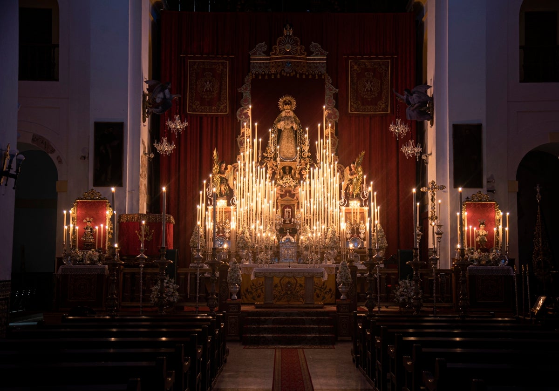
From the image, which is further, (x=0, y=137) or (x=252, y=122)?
(x=252, y=122)

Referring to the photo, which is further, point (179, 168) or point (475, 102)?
point (179, 168)

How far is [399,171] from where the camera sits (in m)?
17.4

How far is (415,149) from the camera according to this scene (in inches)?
640

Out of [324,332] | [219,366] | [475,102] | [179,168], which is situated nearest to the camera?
[219,366]

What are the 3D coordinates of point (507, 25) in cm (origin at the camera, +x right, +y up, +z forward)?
(524, 391, 1506)

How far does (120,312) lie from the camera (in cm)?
1175

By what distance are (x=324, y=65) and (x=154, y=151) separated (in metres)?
5.12

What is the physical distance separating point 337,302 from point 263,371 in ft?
9.79

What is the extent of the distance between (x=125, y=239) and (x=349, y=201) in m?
5.64

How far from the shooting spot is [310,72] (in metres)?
17.5

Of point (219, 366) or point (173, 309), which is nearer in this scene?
point (219, 366)

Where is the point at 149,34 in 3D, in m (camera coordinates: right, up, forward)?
(-3.39, 4.21, 17.11)

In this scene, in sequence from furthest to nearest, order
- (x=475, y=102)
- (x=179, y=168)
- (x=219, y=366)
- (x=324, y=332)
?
(x=179, y=168), (x=475, y=102), (x=324, y=332), (x=219, y=366)

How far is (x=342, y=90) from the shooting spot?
58.1 ft

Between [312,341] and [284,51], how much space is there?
903 cm

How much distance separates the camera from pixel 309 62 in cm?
1752

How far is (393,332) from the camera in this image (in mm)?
6414

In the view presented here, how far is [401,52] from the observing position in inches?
694

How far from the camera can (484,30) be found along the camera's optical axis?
1473 cm

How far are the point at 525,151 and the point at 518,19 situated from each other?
10.3 feet

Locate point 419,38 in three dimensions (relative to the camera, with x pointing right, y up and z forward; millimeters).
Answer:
(3855, 4303, 17953)

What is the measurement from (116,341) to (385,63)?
1389 centimetres
